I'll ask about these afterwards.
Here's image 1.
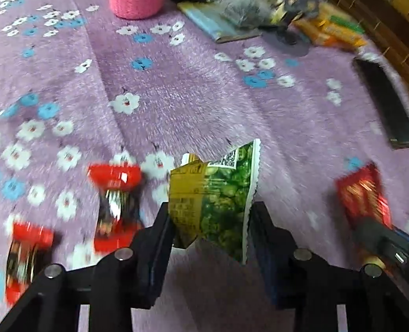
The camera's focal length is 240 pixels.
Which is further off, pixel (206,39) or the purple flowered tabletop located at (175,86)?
pixel (206,39)

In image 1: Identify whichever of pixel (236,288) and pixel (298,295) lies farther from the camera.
pixel (236,288)

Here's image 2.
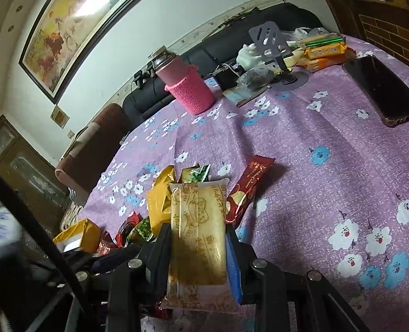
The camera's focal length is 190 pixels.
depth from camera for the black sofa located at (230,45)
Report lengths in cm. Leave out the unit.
111.3

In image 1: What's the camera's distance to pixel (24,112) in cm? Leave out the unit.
16.5

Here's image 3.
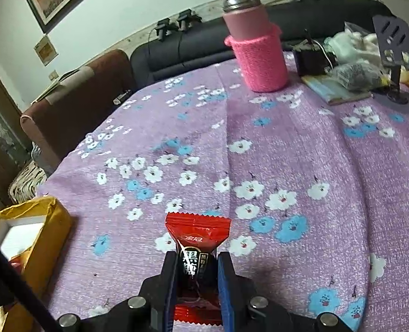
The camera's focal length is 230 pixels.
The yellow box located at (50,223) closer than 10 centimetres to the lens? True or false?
False

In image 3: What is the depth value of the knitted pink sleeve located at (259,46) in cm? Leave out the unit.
30.5

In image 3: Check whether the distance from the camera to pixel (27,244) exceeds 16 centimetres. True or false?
True

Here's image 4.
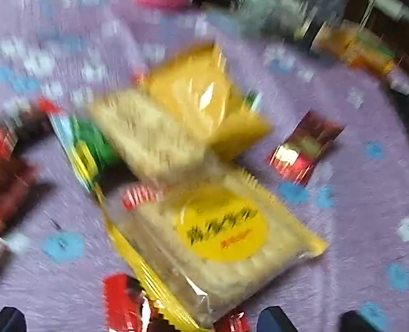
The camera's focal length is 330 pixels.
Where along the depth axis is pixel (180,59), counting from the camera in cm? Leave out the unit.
20.0

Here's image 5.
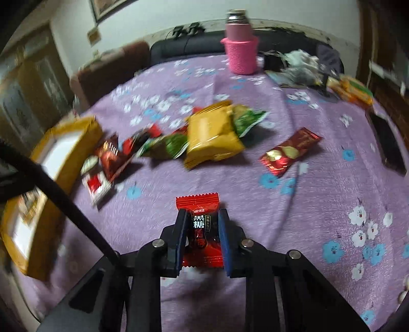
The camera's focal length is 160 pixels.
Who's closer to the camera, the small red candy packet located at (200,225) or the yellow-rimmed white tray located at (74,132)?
small red candy packet

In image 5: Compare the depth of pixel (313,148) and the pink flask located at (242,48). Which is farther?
pink flask located at (242,48)

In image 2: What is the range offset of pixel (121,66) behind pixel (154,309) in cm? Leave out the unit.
133.2

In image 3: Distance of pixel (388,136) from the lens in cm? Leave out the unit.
18.8

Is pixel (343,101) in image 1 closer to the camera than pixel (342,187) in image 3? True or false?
False

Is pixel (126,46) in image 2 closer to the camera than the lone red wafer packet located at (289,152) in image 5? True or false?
False

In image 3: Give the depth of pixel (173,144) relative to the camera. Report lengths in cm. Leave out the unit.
30.7

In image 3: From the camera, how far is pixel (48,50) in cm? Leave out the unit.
176.2

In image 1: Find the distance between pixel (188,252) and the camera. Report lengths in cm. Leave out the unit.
15.7

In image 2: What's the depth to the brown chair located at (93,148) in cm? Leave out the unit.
137.6

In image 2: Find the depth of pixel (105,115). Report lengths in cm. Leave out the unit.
158.8

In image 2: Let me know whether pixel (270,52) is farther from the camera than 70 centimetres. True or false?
False

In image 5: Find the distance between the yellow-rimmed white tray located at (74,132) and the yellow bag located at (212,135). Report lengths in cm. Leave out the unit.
35.0

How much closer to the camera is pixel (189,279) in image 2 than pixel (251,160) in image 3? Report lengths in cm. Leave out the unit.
14.6

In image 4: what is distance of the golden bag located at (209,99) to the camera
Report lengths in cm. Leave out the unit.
18.1

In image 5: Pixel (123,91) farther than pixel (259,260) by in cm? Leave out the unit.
34.1

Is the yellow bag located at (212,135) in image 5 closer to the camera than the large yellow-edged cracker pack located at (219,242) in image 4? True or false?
False

